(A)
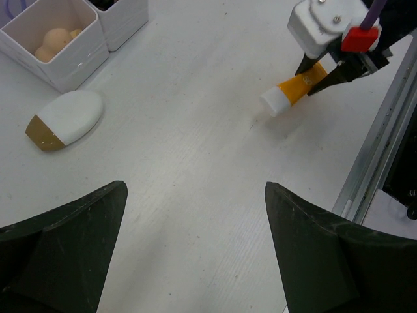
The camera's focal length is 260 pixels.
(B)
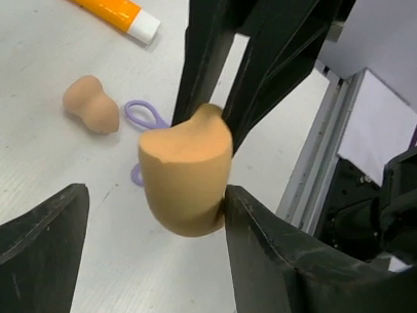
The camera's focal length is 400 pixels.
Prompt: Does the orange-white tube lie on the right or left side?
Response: left

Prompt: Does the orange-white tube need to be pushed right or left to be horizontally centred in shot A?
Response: left

